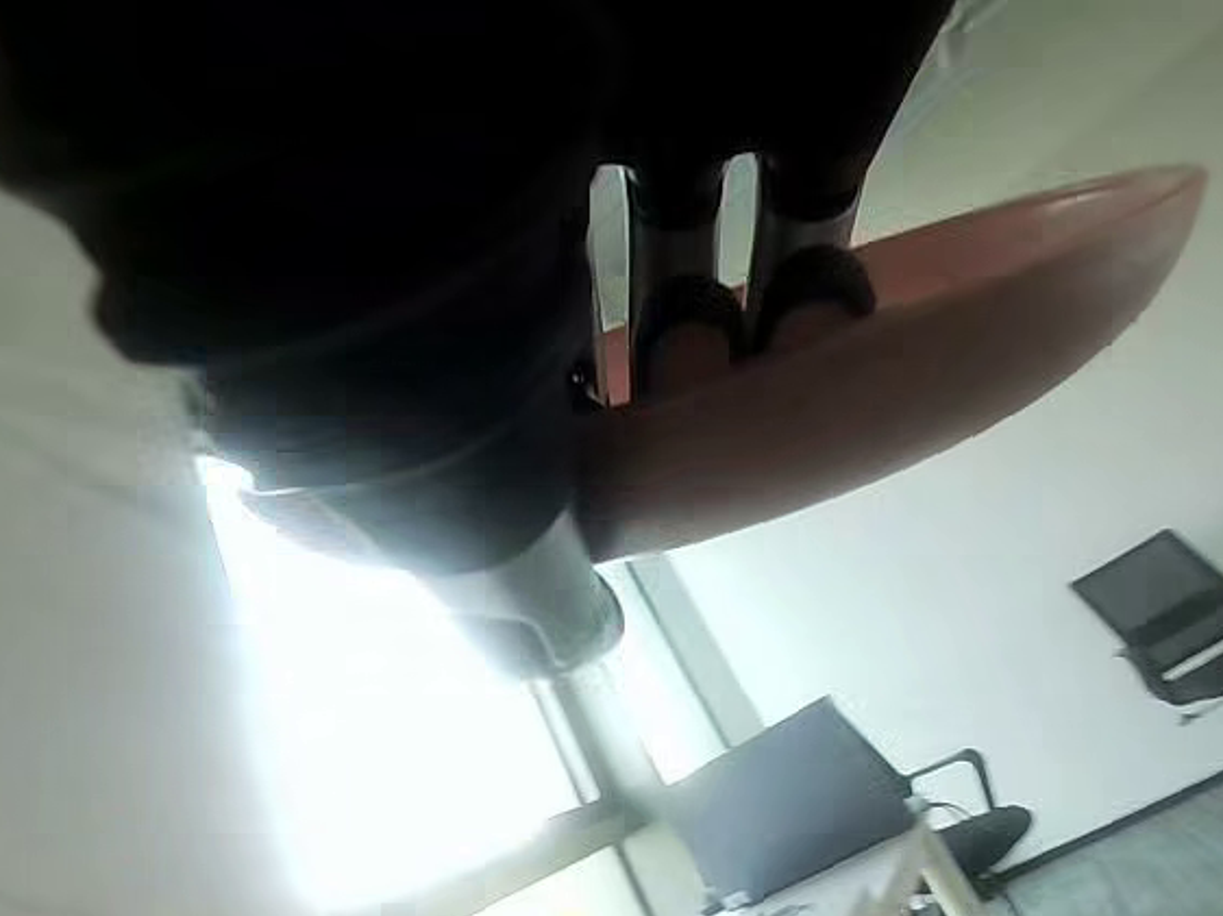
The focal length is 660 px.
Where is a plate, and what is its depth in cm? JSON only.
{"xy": [952, 325], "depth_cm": 7.3}
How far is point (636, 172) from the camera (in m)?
0.084
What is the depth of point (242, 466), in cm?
6.6
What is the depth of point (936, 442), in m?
0.086
